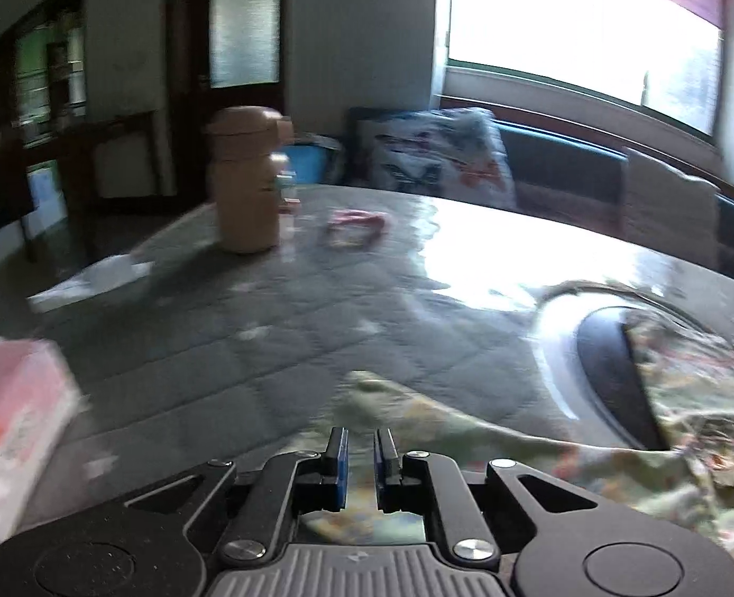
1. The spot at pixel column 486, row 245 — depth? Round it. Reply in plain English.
It's 47 centimetres away.
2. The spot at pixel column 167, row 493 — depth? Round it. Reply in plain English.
It's 7 centimetres away.
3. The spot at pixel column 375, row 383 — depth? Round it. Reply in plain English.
It's 24 centimetres away.
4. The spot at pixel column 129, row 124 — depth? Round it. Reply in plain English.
It's 210 centimetres away.
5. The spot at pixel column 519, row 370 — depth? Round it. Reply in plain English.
It's 27 centimetres away.
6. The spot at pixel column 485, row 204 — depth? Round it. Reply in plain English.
It's 155 centimetres away.
